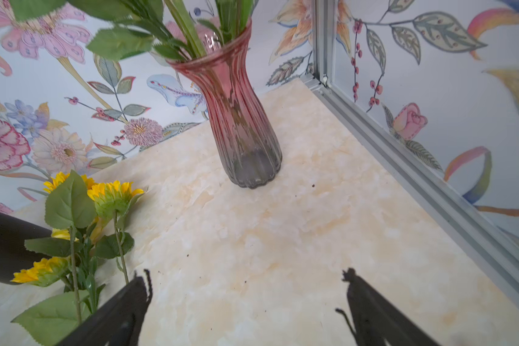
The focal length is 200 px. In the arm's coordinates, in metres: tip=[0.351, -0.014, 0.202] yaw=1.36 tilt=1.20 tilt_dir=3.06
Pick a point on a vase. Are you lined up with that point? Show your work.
Vase: at (241, 126)
Where the gripper would land if lowered straight down: (296, 335)
Gap right in the picture ≈ -0.026 m
Gap up in the picture ≈ 0.197 m
Picture right, in the arm's axes = (cos(yaw), sin(yaw)) = (cos(1.36), sin(1.36)) = (0.209, 0.978)
Picture up, in the arm's axes = (-sin(yaw), cos(yaw)) = (-0.978, 0.209)
Move = gap right · picture right + gap up · picture up = -0.026 · (0.209, 0.978) + 0.197 · (-0.978, 0.209) = (-0.198, 0.016) m
Target = tip + move = (0.351, -0.014) + (-0.198, 0.016) = (0.153, 0.002) m
Distance to move = √((-0.198)² + 0.016²) = 0.199 m
Lined up (within 0.02 m)? 0.199 ≥ 0.02, so no
